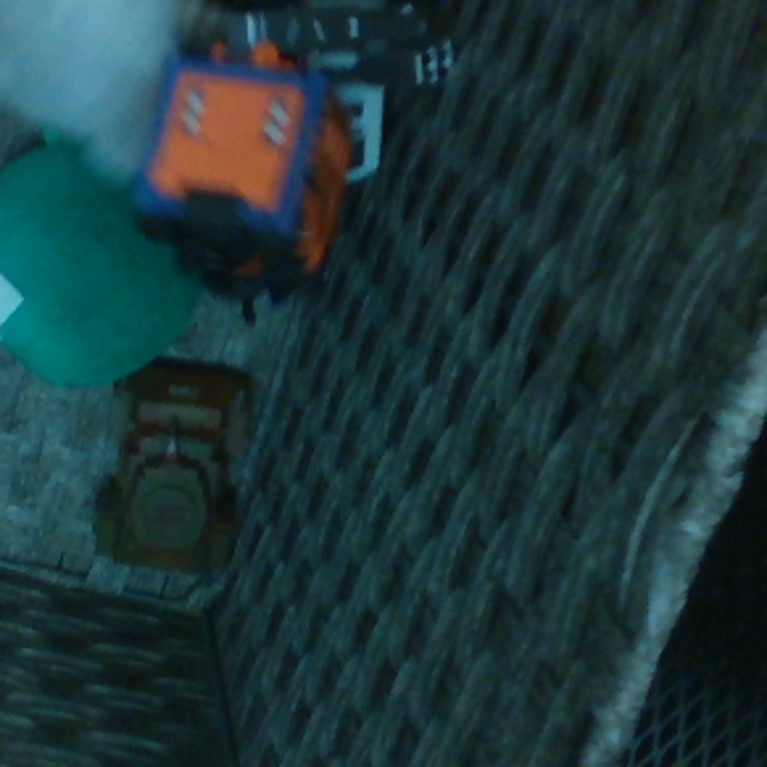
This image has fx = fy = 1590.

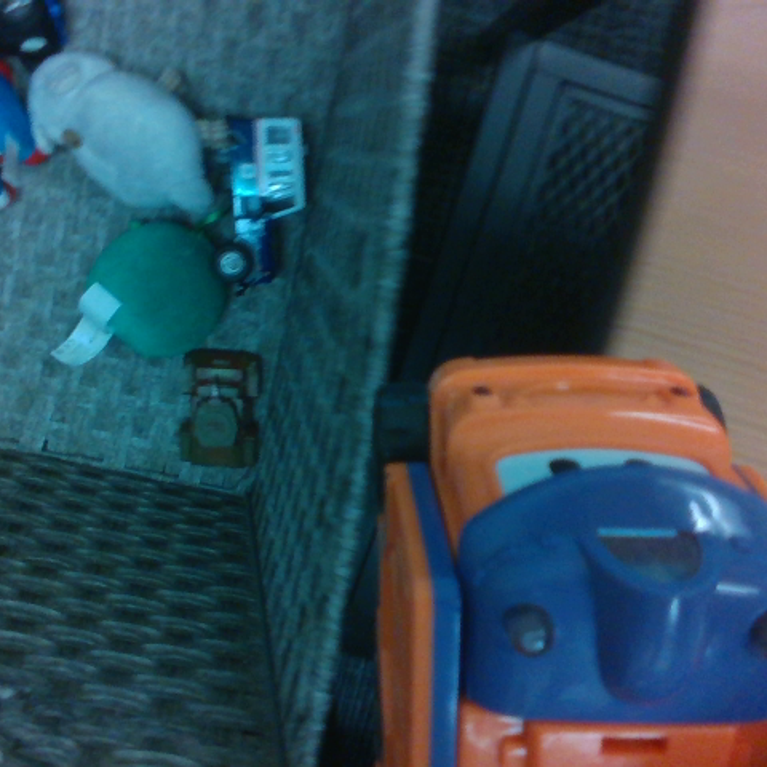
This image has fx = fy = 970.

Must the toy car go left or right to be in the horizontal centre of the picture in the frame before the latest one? right
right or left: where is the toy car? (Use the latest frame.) left
